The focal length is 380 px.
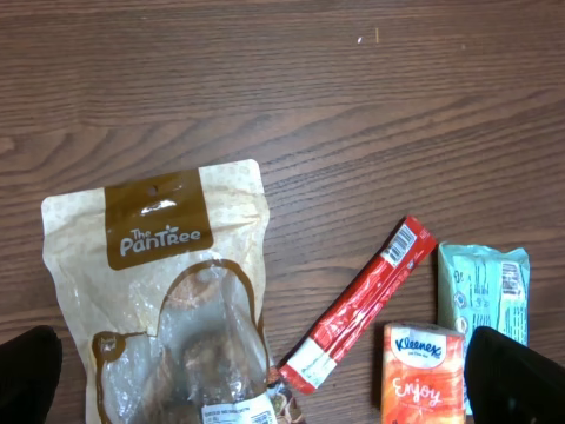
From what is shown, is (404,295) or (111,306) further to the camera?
(404,295)

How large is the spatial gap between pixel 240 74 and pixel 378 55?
119mm

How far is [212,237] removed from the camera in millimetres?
260

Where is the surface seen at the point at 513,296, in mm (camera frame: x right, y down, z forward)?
(181, 66, 310)

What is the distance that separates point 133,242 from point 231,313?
83 millimetres

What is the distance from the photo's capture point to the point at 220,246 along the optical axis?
10.22 inches

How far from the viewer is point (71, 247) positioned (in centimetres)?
24.7

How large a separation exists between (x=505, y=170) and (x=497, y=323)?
131mm

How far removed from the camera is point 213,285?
10.17 inches

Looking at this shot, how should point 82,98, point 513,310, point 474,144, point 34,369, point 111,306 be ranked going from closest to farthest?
point 34,369, point 111,306, point 82,98, point 513,310, point 474,144

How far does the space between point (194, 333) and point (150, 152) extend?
135 millimetres

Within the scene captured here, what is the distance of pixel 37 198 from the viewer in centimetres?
26.0

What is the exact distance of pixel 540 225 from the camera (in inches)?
13.60

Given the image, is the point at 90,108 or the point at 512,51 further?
the point at 512,51

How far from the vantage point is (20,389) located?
0.073m

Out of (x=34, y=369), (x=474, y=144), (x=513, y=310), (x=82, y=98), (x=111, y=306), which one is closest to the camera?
(x=34, y=369)

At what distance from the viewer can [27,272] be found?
0.834 ft

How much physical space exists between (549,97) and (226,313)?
0.343 metres

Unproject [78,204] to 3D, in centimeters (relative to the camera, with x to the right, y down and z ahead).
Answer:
(-14.6, -0.5, 26.3)

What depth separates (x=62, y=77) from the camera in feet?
0.887

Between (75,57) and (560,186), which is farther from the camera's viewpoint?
(560,186)

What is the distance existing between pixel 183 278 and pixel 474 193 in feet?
0.824

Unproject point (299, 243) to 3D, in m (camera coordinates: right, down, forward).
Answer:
(0.013, 0.024, 0.298)
